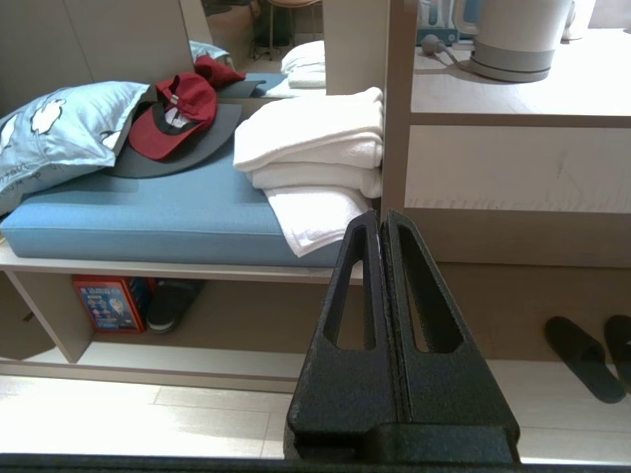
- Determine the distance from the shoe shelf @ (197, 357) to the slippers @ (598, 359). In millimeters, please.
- My estimate is 1064 mm.
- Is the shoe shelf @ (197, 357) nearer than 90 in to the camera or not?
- Yes.
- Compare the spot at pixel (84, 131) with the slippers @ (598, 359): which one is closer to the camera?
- Should be the spot at pixel (84, 131).
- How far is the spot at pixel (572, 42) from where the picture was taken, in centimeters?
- Somewhere near 86.4 cm.
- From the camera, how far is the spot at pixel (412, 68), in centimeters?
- Somewhere near 57.5 cm.
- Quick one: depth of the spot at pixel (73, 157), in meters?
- 0.877 m.
